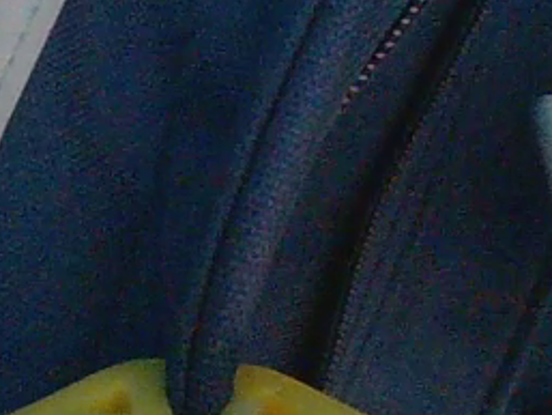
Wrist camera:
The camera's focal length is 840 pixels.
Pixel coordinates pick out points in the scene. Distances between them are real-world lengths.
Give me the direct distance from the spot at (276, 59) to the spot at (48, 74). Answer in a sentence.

A straight line from the spot at (276, 59) to the spot at (48, 74) would be 49 mm long.

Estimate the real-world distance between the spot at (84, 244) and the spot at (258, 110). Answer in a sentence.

From the spot at (84, 244) to the spot at (258, 110) it is 44 mm.

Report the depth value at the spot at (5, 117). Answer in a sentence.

The image puts the spot at (5, 117) at a depth of 119 mm.

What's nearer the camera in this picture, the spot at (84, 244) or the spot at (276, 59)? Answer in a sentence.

Between the spot at (84, 244) and the spot at (276, 59), the one closer to the camera is the spot at (276, 59).

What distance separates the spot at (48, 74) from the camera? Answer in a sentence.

The camera is separated from the spot at (48, 74) by 118 mm.

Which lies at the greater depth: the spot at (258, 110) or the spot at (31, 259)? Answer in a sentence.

For the spot at (258, 110) versus the spot at (31, 259), the deeper object is the spot at (31, 259).

